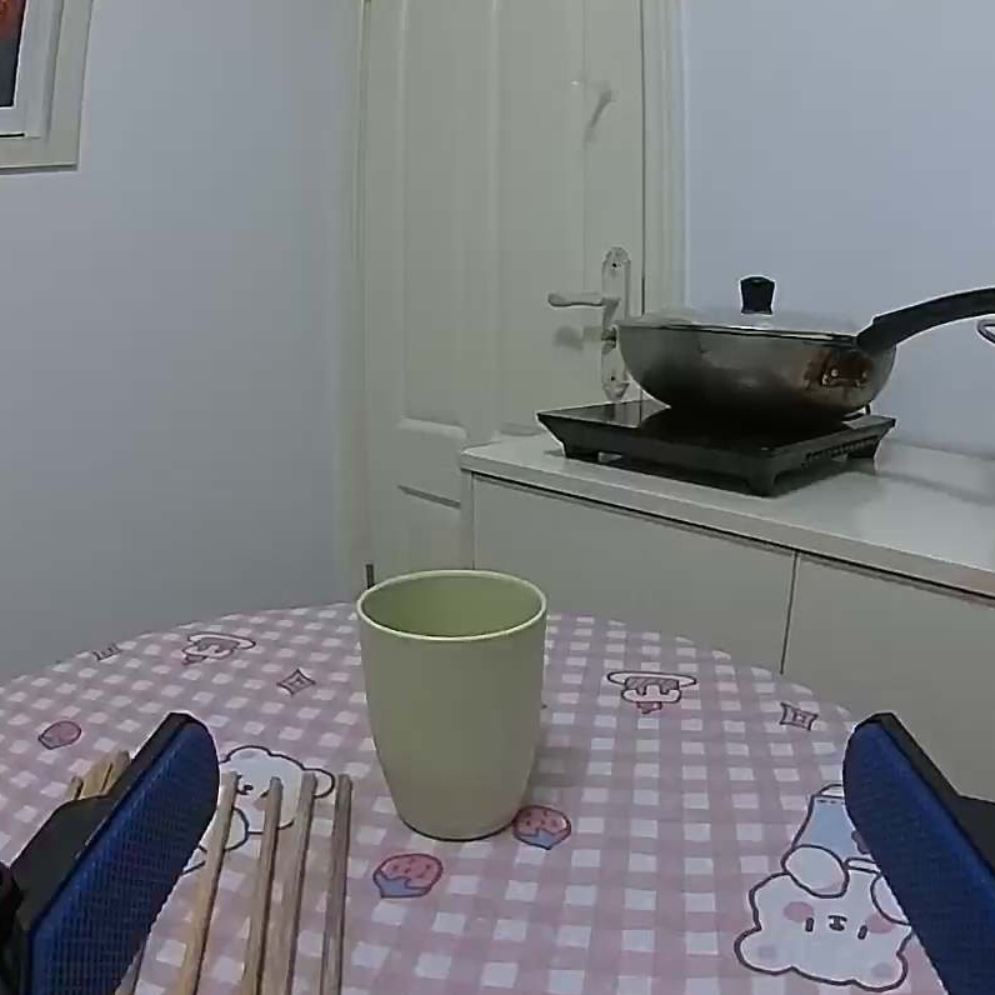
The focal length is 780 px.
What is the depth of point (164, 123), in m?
1.400
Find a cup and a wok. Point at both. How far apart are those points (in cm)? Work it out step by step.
Cup: at (451, 646), depth ≈ 28.0 cm
Wok: at (756, 364), depth ≈ 70.7 cm
Difference across the image ≈ 30.8 cm
Depth difference = 70.7 - 28.0 = 42.7 cm
Straight-line distance = sqrt(difference across the image^2 + depth difference^2) = sqrt(30.8^2 + 42.7^2) = 52.6 cm
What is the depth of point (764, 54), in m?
0.957
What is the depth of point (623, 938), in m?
0.254
